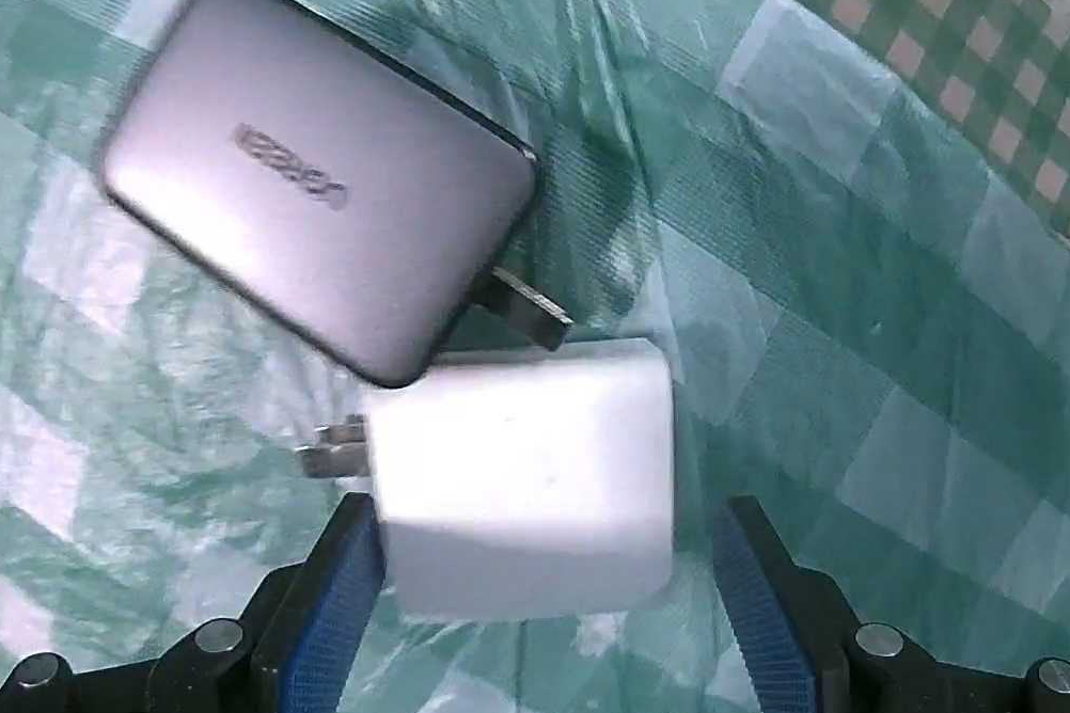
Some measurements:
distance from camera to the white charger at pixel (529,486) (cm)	10.7
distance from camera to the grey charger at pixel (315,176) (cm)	8.7
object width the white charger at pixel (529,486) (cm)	5.1
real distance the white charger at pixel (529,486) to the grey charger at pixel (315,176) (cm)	5.9
